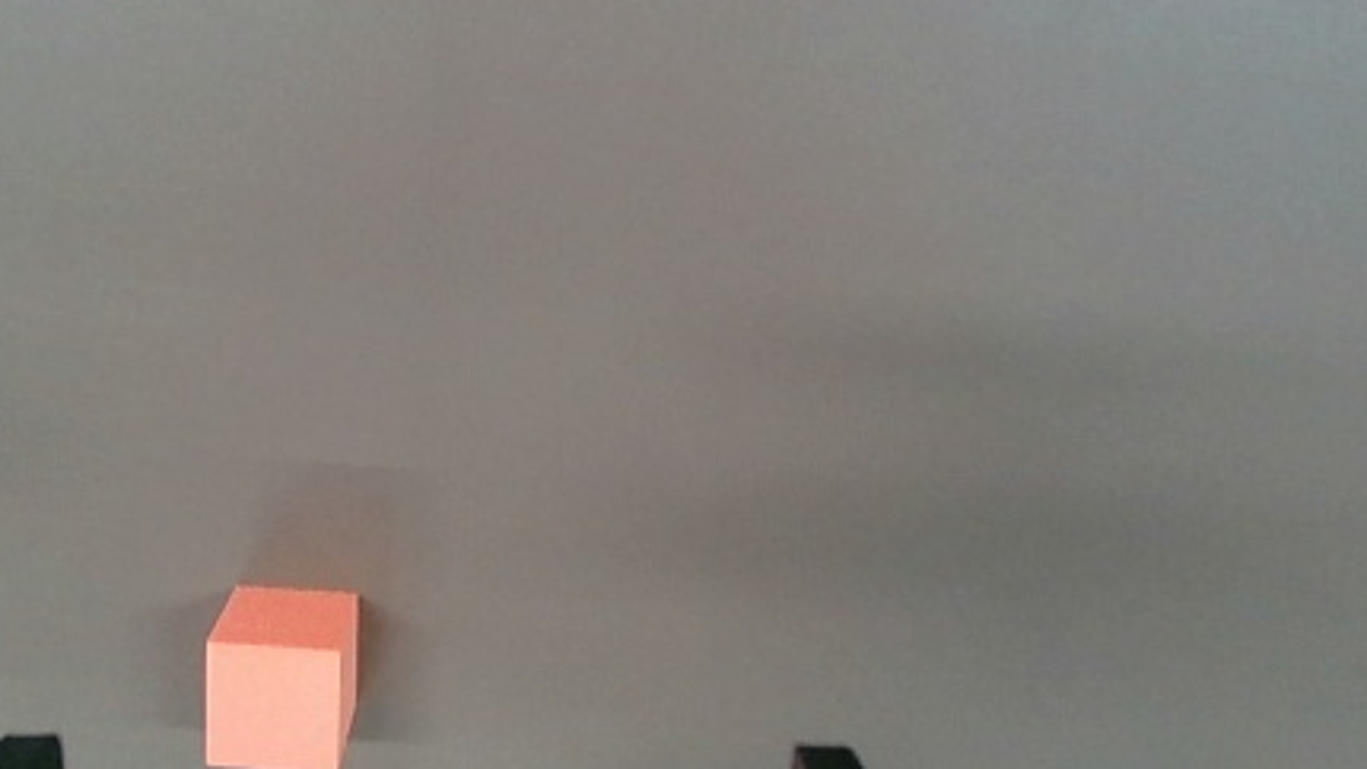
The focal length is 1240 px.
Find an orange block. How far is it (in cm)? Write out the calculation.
Position in the image: (281, 646)
Opposite edges: (209, 675), (355, 684)
Size in pixels = √((355 - 209)² + (684 - 675)²) = 146 px
Physical size ≈ 6.6 cm
Depth = focal length × physical size / size in pixels = 1240 × 6.6 / 146 = 56.1 cm
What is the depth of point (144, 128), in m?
0.547
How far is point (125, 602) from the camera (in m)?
0.604
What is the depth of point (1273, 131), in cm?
54.8
